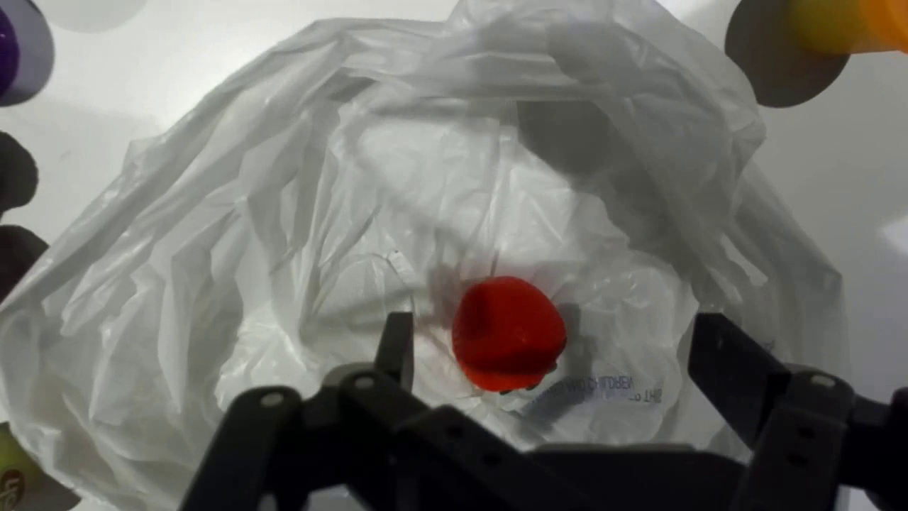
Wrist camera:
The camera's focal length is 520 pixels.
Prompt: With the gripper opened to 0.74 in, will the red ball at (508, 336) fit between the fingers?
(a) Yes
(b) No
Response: (b) No

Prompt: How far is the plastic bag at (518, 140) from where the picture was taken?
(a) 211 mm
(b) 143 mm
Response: (a) 211 mm

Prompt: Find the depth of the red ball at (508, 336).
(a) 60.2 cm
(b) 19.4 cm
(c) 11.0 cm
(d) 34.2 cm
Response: (b) 19.4 cm

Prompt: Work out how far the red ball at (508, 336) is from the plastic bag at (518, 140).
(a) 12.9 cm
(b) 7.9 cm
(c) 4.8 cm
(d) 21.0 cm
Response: (b) 7.9 cm

